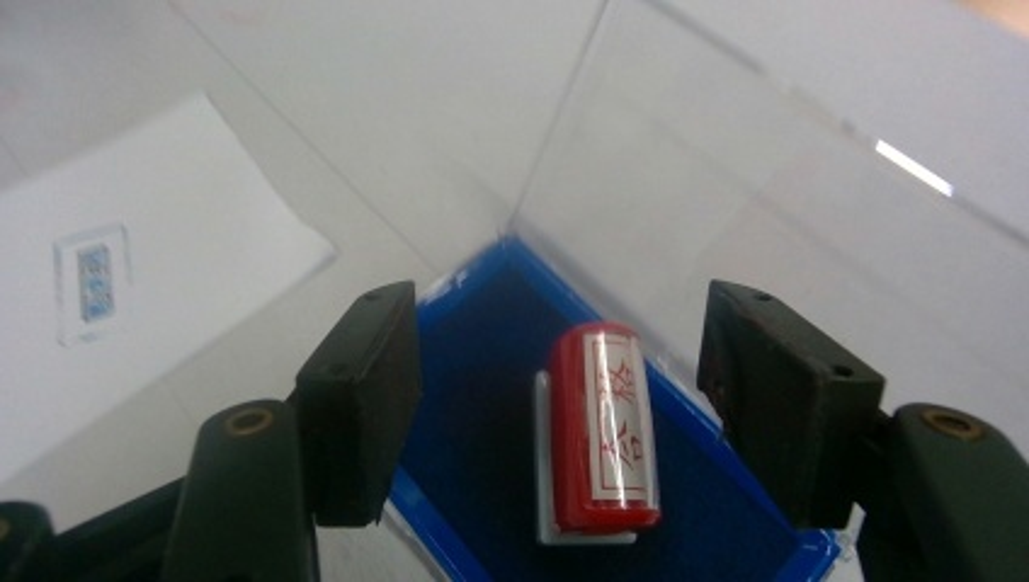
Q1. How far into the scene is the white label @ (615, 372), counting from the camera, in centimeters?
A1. 13.0

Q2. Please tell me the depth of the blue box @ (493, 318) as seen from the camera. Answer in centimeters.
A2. 16.8

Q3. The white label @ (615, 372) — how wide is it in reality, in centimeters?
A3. 1.5

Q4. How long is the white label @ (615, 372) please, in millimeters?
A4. 40

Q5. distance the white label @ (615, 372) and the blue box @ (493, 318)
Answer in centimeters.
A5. 5.0

